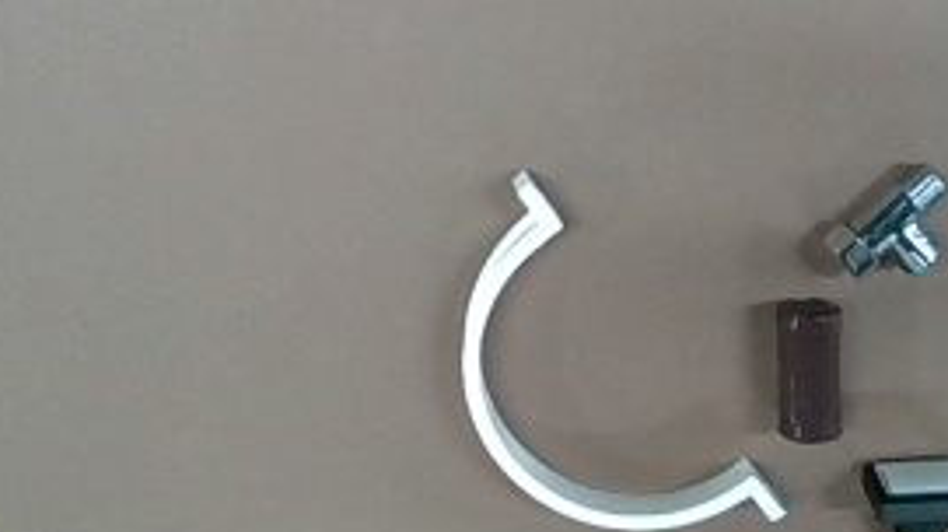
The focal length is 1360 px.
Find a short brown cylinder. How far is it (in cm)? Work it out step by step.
Location: (809, 414)
Edges: (808, 299), (808, 442)
Size in the image = 442 - 299 = 143 px
Actual size: about 6.6 cm
Distance from the camera = focal length * actual size / size in the image = 1360 * 6.6 / 143 = 62.8 cm
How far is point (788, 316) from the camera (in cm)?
62.5
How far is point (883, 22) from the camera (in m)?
0.62
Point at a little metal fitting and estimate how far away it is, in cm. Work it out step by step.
Location: (890, 229)
Edges: (852, 272), (947, 195)
Size in the image = sqrt((947 - 852)^2 + (272 - 195)^2) = 122 px
Actual size: about 5.9 cm
Distance from the camera = focal length * actual size / size in the image = 1360 * 5.9 / 122 = 65.8 cm
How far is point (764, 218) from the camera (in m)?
0.63
